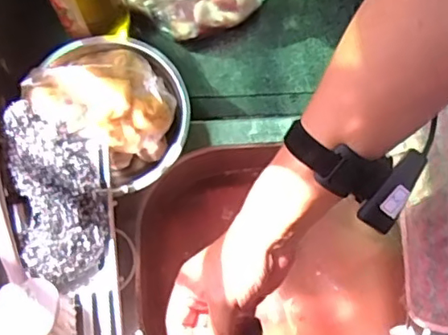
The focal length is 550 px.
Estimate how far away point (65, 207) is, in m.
0.46
